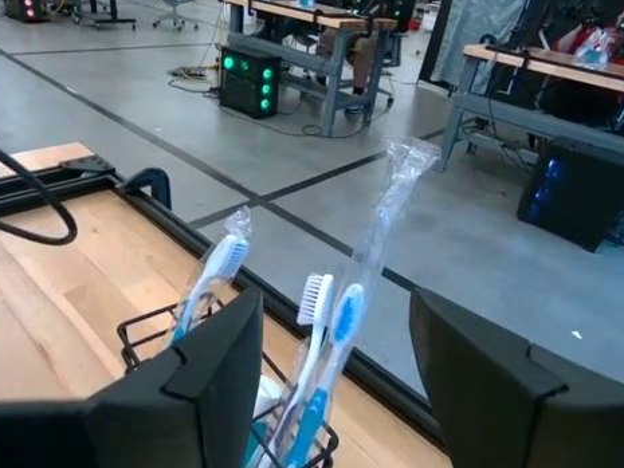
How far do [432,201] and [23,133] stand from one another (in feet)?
8.615

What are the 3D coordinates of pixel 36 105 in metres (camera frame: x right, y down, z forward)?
(-2.036, -0.953, 3.144)

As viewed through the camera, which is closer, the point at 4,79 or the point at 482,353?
the point at 482,353

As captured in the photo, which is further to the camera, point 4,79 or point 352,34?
point 4,79

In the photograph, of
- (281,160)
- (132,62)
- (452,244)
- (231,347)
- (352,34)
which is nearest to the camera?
(231,347)

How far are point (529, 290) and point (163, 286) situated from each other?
1962mm

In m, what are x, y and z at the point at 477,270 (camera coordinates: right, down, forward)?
(0.796, 0.175, 2.122)

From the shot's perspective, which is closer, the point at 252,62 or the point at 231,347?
the point at 231,347

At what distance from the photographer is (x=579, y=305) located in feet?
6.517

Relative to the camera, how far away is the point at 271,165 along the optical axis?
2.795 m

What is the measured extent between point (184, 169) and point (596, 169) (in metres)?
2.274

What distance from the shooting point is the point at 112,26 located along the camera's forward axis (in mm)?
5595

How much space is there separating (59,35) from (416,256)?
16.683ft

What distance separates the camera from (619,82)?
7.381 feet

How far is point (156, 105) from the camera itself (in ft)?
11.450

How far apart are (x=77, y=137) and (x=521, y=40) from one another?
9.968 ft

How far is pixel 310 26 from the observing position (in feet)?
11.485

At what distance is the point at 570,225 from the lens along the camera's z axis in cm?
246.5

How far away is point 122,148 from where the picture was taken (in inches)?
107.37

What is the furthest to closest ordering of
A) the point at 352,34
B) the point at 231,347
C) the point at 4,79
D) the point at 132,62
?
the point at 132,62 > the point at 4,79 > the point at 352,34 > the point at 231,347

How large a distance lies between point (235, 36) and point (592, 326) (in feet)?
10.257

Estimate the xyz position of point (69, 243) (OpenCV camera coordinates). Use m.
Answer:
(-0.294, 0.011, 0.516)

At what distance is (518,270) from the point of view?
85.39 inches
